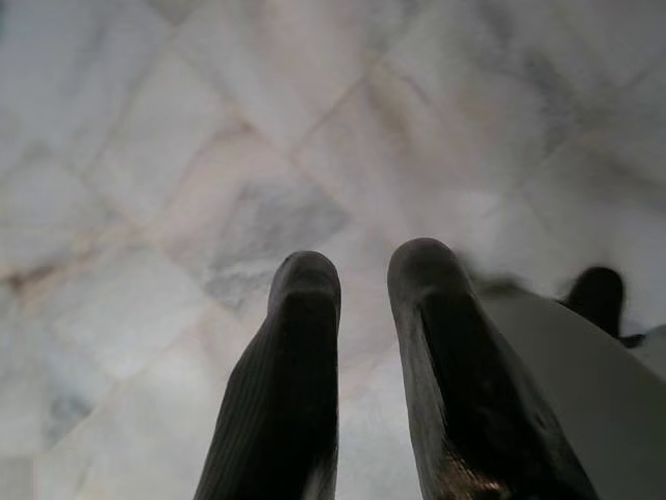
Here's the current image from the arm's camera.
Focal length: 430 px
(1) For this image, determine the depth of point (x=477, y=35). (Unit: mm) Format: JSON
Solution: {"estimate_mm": 604}
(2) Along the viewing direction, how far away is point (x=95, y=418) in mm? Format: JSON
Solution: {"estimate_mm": 739}
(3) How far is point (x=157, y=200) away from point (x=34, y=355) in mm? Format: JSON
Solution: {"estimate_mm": 369}
